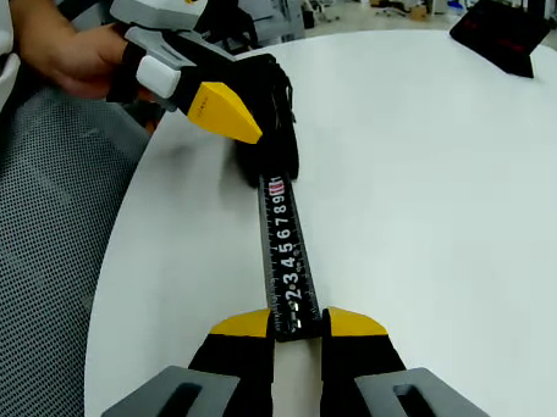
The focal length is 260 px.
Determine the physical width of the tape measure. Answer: 24 millimetres
